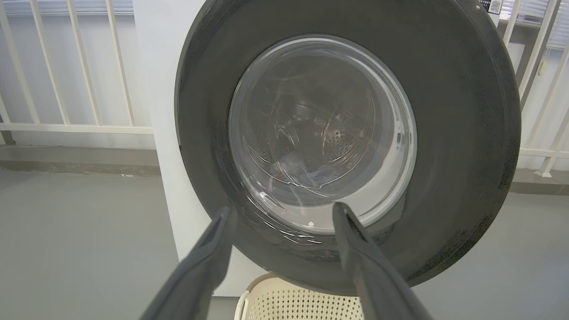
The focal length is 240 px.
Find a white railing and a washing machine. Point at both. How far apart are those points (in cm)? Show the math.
White railing: at (39, 127), depth ≈ 111.0 cm
Washing machine: at (334, 98), depth ≈ 43.6 cm
Offset across the image ≈ 129.7 cm
Depth offset = 111.0 - 43.6 = 67.4 cm
Distance = √(offset across the image² + depth offset²) = √(129.7² + 67.4²) = 146.2 cm
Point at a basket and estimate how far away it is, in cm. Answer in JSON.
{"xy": [290, 317], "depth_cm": 57.2}
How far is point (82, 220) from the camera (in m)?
0.852
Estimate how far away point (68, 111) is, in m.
1.100
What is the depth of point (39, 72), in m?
1.025
